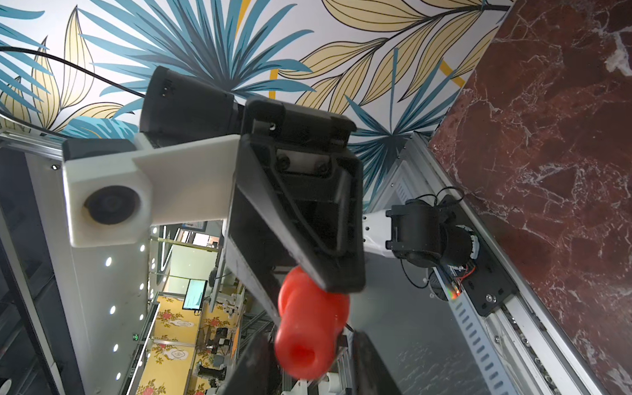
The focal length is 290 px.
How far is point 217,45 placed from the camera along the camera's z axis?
0.552 metres

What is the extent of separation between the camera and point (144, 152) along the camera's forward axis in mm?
132

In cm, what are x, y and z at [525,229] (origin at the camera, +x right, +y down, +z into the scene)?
(29.5, 4.1, 41.7)

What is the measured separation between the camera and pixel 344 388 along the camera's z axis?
0.807 metres

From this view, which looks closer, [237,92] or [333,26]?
[333,26]

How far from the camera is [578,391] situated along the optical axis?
1.089 feet

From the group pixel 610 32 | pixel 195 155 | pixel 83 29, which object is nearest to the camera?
pixel 195 155

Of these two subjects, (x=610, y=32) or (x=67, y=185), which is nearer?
(x=67, y=185)

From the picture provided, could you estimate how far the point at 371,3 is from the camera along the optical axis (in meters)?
0.538

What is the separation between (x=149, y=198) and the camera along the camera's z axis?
138mm

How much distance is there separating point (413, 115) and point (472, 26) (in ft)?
0.657

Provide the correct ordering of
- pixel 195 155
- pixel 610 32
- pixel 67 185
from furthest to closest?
1. pixel 610 32
2. pixel 195 155
3. pixel 67 185

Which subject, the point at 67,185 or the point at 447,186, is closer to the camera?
the point at 67,185

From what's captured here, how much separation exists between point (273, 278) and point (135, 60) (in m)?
0.609

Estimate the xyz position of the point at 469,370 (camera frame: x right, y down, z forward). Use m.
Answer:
(0.233, 0.245, 0.458)

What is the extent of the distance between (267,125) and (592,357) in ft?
1.369

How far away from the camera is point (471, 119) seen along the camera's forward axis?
0.546m

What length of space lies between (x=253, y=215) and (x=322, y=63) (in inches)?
20.51

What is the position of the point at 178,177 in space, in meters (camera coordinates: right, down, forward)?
(-0.072, -0.010, 0.146)

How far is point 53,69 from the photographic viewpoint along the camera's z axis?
1.789 feet

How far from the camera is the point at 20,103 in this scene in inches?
22.93

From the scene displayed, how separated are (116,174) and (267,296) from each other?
3.30 inches

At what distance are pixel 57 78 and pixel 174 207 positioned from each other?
0.650 meters
